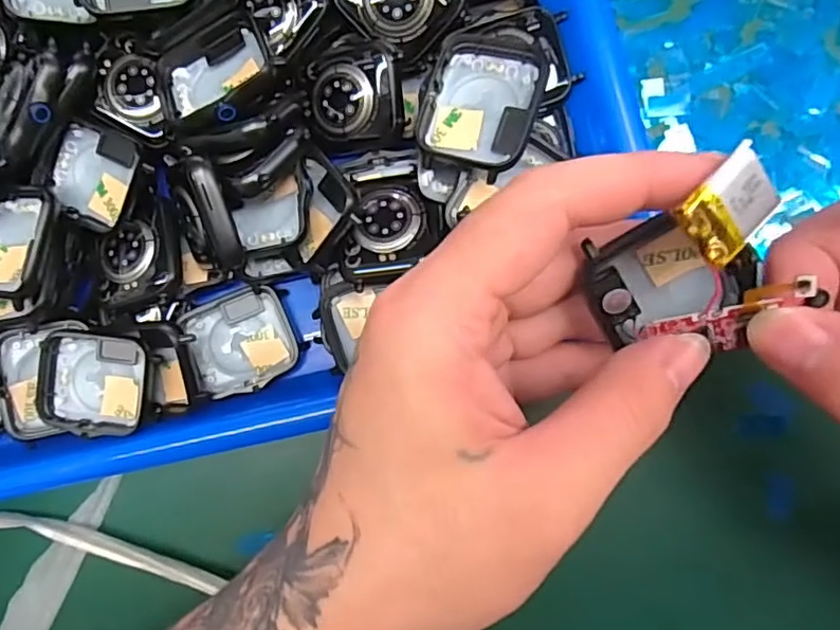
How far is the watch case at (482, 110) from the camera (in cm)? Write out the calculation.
Opposite edges: (500, 37), (462, 166)
Physical size ≈ 4.6 cm
Size in pixels = √((500 − 462)² + (166 − 37)²) = 134 px
Focal length ≈ 620 px
Distance = focal length × physical size ÷ size in pixels = 620 × 4.6 ÷ 134 = 21.3 cm
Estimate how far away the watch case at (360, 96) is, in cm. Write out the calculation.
Opposite edges: (357, 44), (357, 149)
Physical size ≈ 4.0 cm
Size in pixels = 149 − 44 = 105 px
Distance = focal length × physical size ÷ size in pixels = 620 × 4.0 ÷ 105 = 23.6 cm
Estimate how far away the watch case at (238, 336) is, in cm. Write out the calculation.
Opposite edges: (190, 359), (291, 326)
Physical size ≈ 4.2 cm
Size in pixels = √((291 − 190)² + (359 − 326)²) = 106 px
Distance = focal length × physical size ÷ size in pixels = 620 × 4.2 ÷ 106 = 24.6 cm
